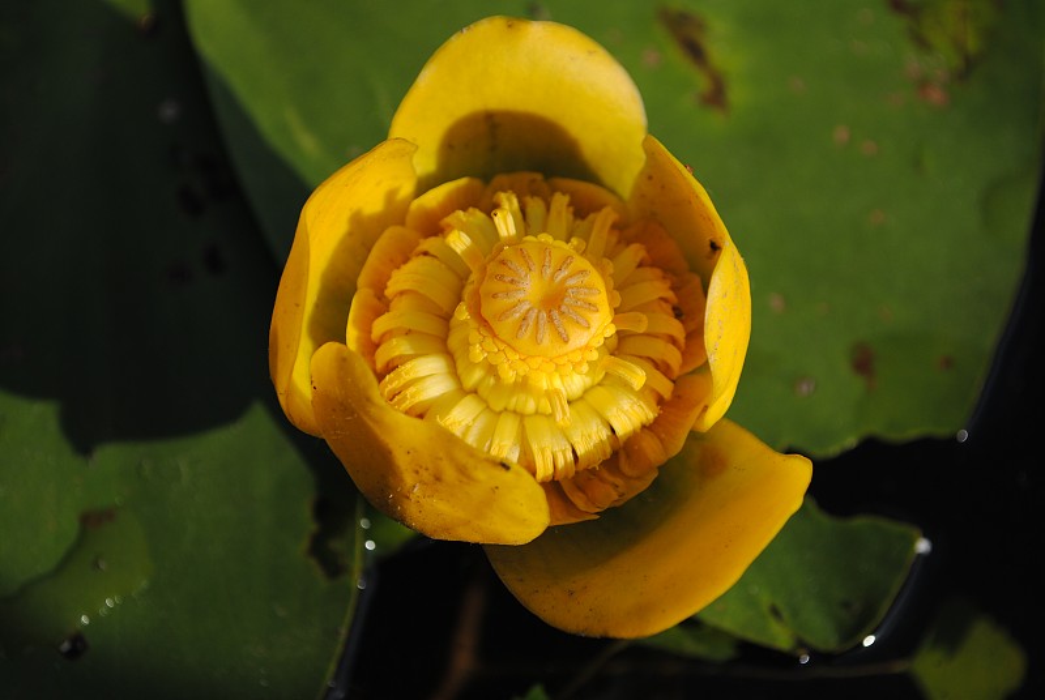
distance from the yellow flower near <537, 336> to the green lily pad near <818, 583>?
About 5 centimeters.

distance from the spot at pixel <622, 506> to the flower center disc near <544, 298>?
About 2 centimeters.

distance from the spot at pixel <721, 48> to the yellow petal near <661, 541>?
About 6 centimeters.

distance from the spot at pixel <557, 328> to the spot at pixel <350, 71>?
About 5 centimeters.

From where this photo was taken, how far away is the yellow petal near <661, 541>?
About 12 centimeters.

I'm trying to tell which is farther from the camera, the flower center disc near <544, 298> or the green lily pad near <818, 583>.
I think the green lily pad.

